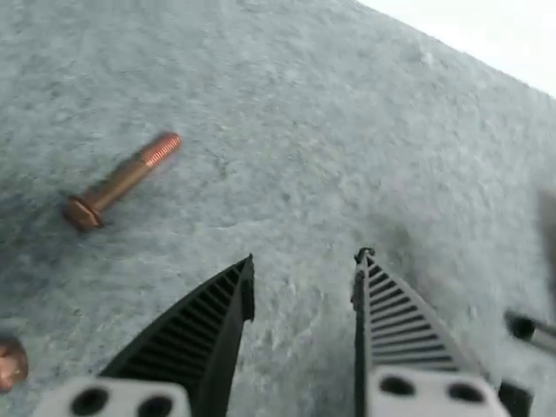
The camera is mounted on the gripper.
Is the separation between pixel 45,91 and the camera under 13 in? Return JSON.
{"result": true}
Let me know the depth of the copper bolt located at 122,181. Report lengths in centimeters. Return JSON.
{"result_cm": 20.2}
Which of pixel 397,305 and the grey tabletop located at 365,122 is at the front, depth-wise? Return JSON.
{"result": "pixel 397,305"}
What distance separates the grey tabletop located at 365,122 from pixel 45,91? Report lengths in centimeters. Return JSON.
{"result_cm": 21.0}
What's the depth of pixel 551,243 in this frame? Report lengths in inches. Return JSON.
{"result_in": 12.9}
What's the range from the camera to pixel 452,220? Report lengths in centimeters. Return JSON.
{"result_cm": 29.2}
